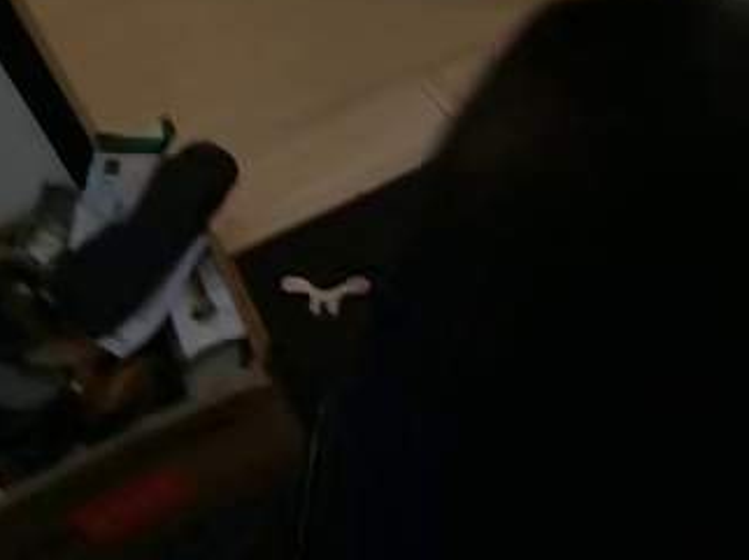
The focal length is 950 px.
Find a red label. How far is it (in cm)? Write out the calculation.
Position in the image: (150, 496)
Edge pixels: (79, 531), (186, 480)
Span in pixels = √((186 − 79)² + (531 − 480)²) = 119 px
True span ≈ 9.0 cm
Distance from the camera = focal length × true span ÷ span in pixels = 950 × 9.0 ÷ 119 = 71.8 cm
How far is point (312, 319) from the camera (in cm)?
97.4
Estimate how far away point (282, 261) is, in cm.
103.4
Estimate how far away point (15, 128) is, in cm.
82.3
